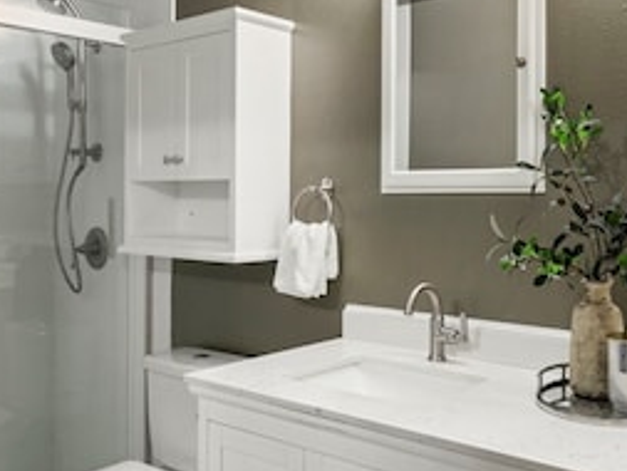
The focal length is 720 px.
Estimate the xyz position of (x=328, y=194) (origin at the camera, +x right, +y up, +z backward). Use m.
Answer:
(0.06, 0.13, -2.20)

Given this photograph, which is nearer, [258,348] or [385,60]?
[385,60]

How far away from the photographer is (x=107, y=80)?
9.08 feet

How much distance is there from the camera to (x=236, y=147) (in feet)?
7.17

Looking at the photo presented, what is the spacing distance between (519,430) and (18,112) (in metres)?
2.15

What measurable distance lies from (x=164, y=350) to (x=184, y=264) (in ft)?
1.05

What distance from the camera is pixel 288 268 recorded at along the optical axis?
2166mm

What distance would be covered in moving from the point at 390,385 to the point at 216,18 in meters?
1.19

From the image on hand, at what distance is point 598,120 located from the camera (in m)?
1.54

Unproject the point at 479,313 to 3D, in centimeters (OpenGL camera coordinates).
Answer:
(43, -20, -182)

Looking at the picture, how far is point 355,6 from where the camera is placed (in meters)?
2.08

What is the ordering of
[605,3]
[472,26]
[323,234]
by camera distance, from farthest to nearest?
1. [323,234]
2. [472,26]
3. [605,3]

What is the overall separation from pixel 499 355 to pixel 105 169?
1.71 metres

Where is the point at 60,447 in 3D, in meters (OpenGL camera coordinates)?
(-0.87, -0.75, -2.84)

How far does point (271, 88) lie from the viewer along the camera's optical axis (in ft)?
7.39

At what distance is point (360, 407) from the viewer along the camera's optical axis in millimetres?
1466

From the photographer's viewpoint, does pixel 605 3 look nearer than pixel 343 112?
Yes

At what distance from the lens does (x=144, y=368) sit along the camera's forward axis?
8.85 feet

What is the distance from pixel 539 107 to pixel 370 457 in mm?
878

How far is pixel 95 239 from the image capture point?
285 centimetres

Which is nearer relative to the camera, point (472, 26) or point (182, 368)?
point (472, 26)

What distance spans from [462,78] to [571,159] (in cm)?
40

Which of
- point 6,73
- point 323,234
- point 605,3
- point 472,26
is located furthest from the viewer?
point 6,73
